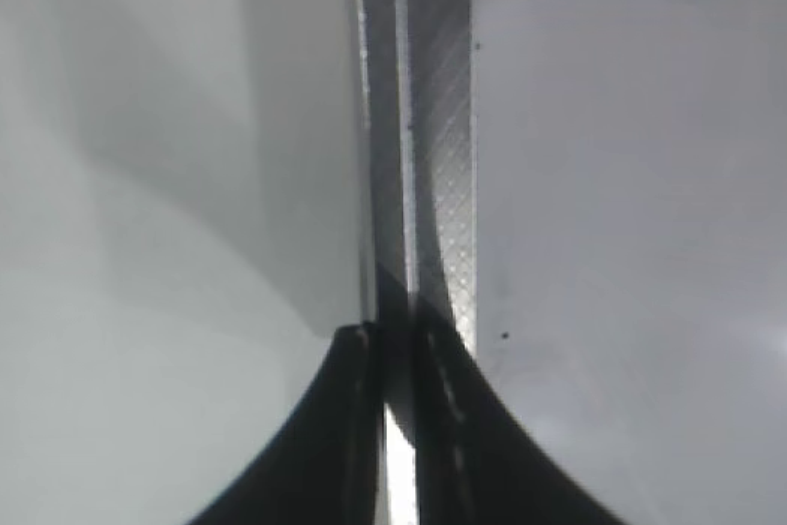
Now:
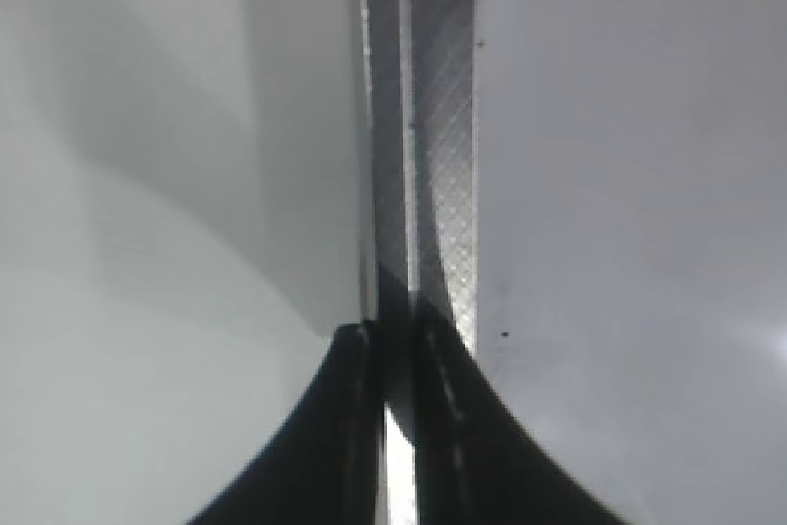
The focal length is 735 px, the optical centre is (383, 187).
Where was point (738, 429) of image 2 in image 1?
[754, 436]
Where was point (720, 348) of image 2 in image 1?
[735, 354]
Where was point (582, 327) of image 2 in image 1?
[596, 333]
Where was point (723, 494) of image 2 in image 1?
[740, 501]
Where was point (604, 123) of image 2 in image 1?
[616, 129]
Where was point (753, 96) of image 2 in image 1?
[765, 101]
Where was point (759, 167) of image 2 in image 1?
[772, 172]
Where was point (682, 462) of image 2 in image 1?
[699, 469]
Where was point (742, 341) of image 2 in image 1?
[758, 347]
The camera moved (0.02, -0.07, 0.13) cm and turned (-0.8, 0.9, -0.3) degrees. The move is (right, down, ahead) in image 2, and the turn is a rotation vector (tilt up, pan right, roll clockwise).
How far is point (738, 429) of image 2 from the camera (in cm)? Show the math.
Match in image 1: (754, 436)
Lens distortion: small
Corrected for the turn = (754, 436) rotated by (0.8, -0.9, 0.3) degrees = (737, 425)
Parallax in y = 425 - 429 = -4 px, too small to triangulate
Estimated depth ~ 16.6 cm
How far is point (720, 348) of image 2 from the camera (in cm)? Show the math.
Match in image 1: (735, 354)
Lens distortion: small
Corrected for the turn = (735, 354) rotated by (0.8, -0.9, 0.3) degrees = (719, 344)
Parallax in y = 344 - 348 = -4 px, too small to triangulate
Estimated depth ~ 15.7 cm
